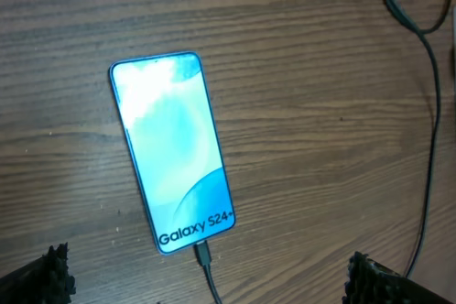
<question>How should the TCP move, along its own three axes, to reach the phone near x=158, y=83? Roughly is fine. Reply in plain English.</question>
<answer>To get to the phone: 2 inches to the left, 1 inch up and 7 inches forward.</answer>
